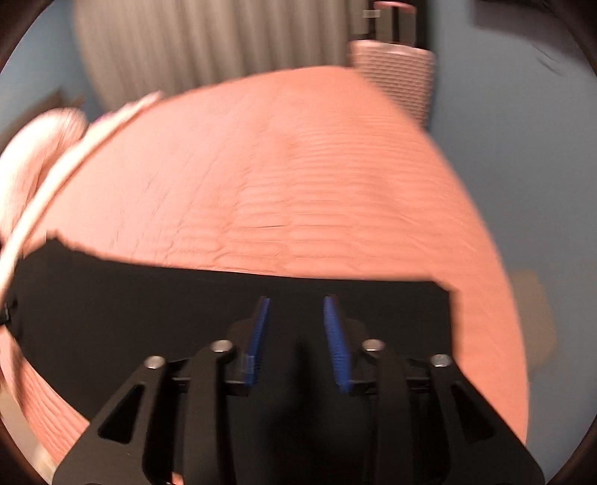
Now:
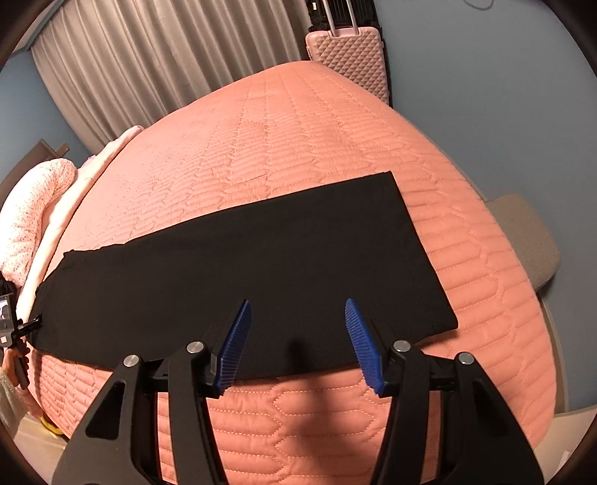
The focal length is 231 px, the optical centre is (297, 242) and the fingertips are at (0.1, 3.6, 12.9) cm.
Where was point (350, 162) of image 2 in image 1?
[398, 244]
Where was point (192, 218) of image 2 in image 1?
[180, 265]
